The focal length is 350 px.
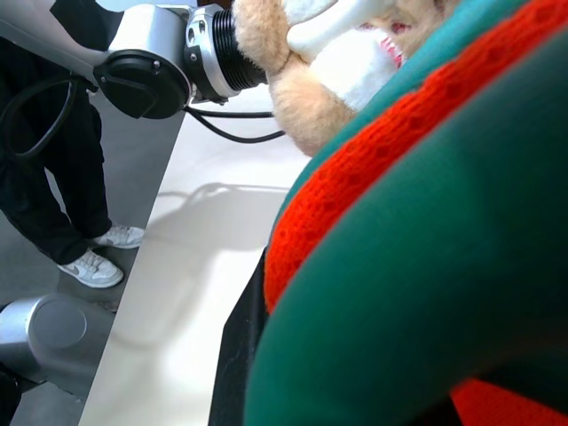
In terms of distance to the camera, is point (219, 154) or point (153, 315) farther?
point (219, 154)

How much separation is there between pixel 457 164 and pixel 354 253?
20 millimetres

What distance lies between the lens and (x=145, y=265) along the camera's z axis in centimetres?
31.4

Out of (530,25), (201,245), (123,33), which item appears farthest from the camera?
(201,245)

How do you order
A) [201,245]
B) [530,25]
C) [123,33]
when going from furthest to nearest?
[201,245] > [123,33] > [530,25]

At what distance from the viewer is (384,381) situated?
0.054m

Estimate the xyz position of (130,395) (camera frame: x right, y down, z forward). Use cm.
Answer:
(-10.1, 12.3, 23.4)

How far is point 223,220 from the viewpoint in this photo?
359 millimetres

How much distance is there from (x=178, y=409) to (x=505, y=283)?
9.23 inches

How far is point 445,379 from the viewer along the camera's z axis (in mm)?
57

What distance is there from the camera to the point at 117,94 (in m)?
0.258

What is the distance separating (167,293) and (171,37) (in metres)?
0.199

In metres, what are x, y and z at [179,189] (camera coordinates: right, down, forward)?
(-0.113, -0.026, 0.397)

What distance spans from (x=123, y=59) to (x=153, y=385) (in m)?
0.225

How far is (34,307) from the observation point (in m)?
0.322

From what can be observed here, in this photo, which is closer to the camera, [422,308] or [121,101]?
[422,308]

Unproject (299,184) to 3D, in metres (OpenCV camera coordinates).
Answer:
(0.004, -0.005, 0.067)

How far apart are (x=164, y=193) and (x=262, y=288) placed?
1.136 feet

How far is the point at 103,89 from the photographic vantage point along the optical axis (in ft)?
0.844

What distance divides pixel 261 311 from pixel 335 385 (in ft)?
0.059

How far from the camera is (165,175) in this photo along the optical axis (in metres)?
0.414

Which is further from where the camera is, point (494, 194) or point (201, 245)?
point (201, 245)

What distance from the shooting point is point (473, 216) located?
0.049 m
